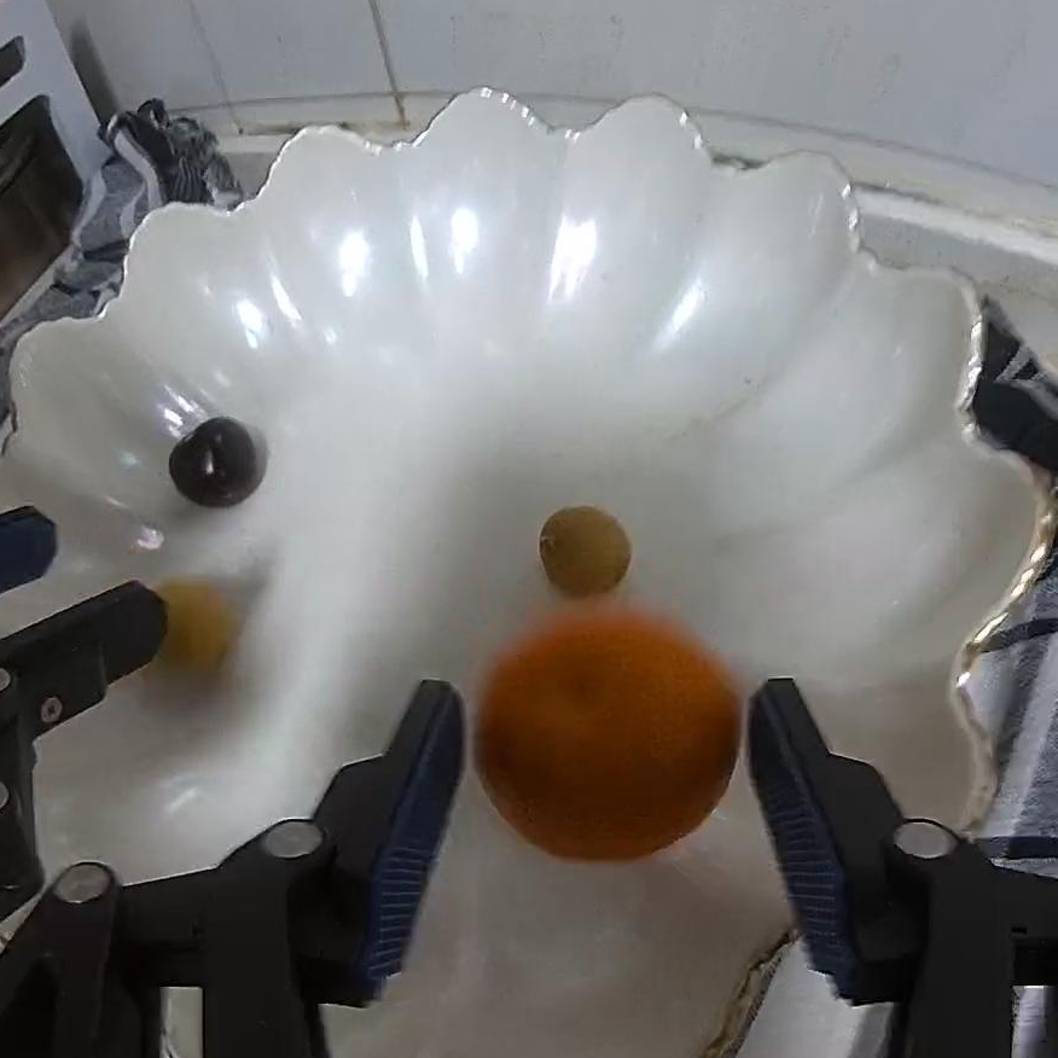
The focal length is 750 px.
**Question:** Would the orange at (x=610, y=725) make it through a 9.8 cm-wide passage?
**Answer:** Yep.

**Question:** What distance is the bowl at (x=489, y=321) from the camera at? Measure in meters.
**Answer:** 0.246 m.

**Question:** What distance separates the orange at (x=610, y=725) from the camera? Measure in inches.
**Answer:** It's roughly 4.0 in from the lens.

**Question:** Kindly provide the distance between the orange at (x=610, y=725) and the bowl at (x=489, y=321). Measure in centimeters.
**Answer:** Roughly 17.5 cm.

